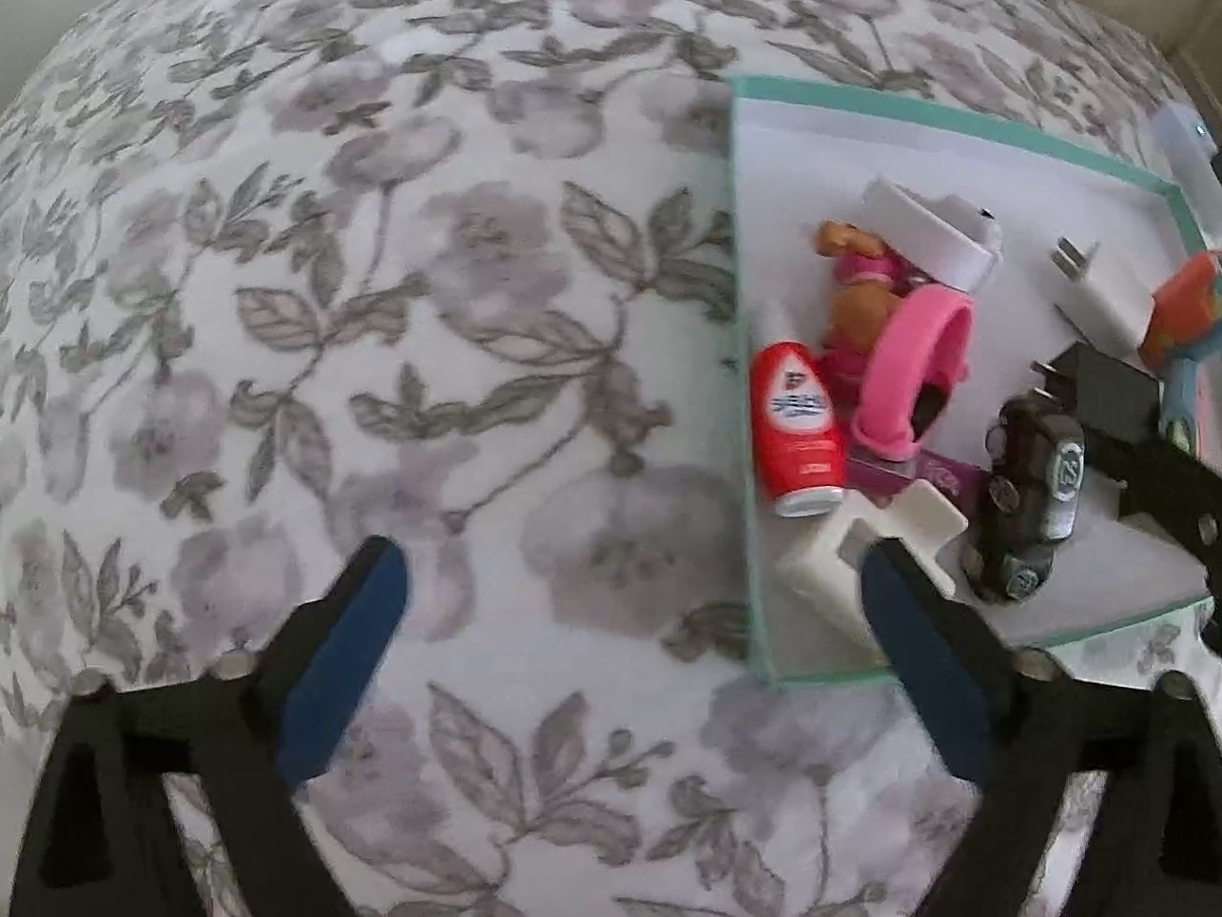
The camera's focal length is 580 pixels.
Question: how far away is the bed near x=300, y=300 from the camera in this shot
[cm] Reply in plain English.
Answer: The bed near x=300, y=300 lies at roughly 21.6 centimetres from the camera.

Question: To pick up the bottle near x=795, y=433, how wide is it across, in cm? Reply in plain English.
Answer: To grasp the bottle near x=795, y=433, the gripper must open about 2.5 centimetres.

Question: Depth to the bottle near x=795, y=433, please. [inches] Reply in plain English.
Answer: From the viewpoint of this photo, the bottle near x=795, y=433 is 6.5 inches away.

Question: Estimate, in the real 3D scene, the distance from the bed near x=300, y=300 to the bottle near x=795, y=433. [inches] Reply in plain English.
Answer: The 3D distance between the bed near x=300, y=300 and the bottle near x=795, y=433 comes to 7.8 inches.

